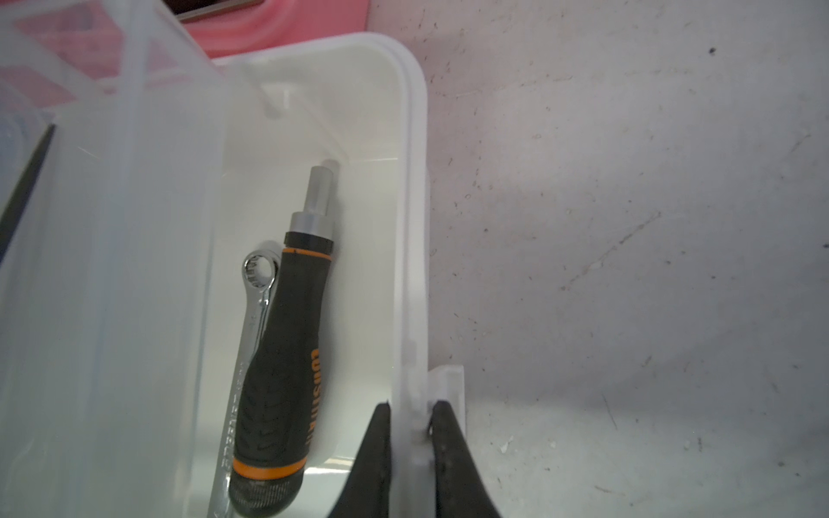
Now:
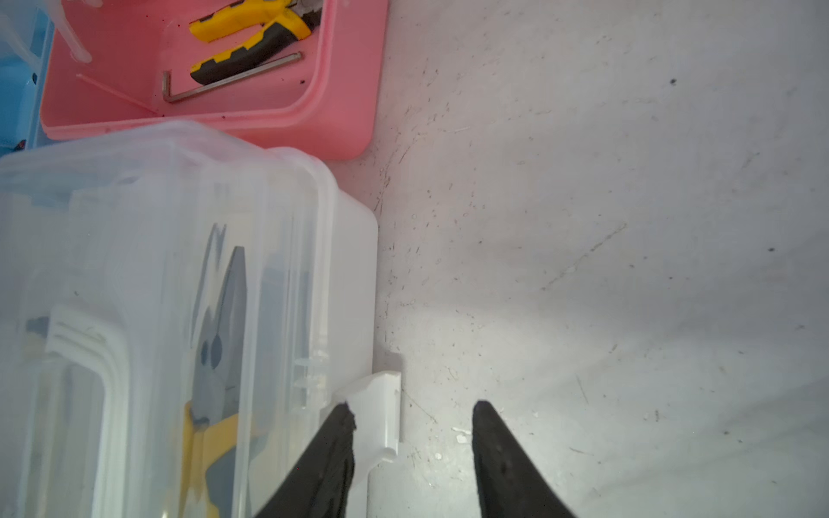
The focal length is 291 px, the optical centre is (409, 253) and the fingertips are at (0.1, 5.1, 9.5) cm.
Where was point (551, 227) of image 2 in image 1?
[572, 214]
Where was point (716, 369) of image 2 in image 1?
[768, 386]
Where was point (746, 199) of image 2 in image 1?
[796, 186]
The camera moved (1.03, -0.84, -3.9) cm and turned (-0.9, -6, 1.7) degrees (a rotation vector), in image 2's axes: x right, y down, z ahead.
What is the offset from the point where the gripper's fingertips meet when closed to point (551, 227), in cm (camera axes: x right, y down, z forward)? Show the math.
Same point in image 1: (572, 214)
Lens distortion: small
Corrected for the turn = (572, 214) rotated by (0.9, 6, -1.7) degrees = (614, 201)
Disparity in x = 614 - 551 = 63 px
Pixels from centre = 614 - 409 = 205 px
Depth = (focal length * move right - pixels from centre * move ahead) / disparity = (291 * 1.03 - 205 * (-3.9)) / 63 = (299.73 - (-799.5)) / 63 = 1099.23 / 63 = 17.4 cm
Right of the camera = (x - centre x) * depth / focal length = (551 - 409) * 17.4 / 291 = 8.5 cm
Down from the camera = (y - centre y) * depth / focal length = (227 - 253) * 17.4 / 291 = -1.6 cm
From the fingertips = (right, down, depth) - fingertips = (8.5, -1.6, 17.4) - (0.1, 5.1, 9.5) = (8.4, -6.7, 7.9) cm
Between the fingers? no
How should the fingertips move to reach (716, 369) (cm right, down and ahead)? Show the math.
Same point in image 1: (768, 386)
Lens distortion: small
Corrected for the turn = (768, 386) rotated by (0.9, 6, -1.7) degrees = (858, 388)
Disparity in x = 858 - 716 = 142 px
Pixels from centre = 858 - 409 = 449 px
Depth = (focal length * move right - pixels from centre * move ahead) / disparity = (291 * 1.03 - 449 * (-3.9)) / 142 = (299.73 - (-1751.1)) / 142 = 2050.83 / 142 = 14.4 cm
Right of the camera ≈ 15.3 cm
Down from the camera ≈ 5.4 cm
From the fingertips = (right, down, depth) - fingertips = (15.3, 5.4, 14.4) - (0.1, 5.1, 9.5) = (15.2, 0.3, 4.9) cm
Between the fingers? no
